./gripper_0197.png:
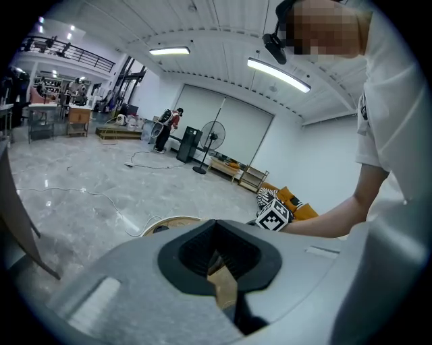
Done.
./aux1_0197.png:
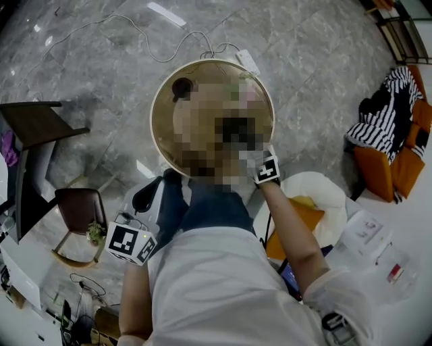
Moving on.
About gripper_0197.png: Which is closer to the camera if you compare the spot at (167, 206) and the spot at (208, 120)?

The spot at (167, 206), I think.

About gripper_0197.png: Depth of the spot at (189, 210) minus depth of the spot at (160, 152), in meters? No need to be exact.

Around -1.7 m, I think.

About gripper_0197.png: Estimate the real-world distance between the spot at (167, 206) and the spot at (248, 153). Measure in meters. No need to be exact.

Somewhere around 3.0 m.

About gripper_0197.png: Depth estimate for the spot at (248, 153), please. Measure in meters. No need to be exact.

3.4 m from the camera.

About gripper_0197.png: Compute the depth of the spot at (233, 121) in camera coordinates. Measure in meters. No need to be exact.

Close to 3.3 m.

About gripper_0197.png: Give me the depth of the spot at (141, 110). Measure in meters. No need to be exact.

3.6 m, roughly.

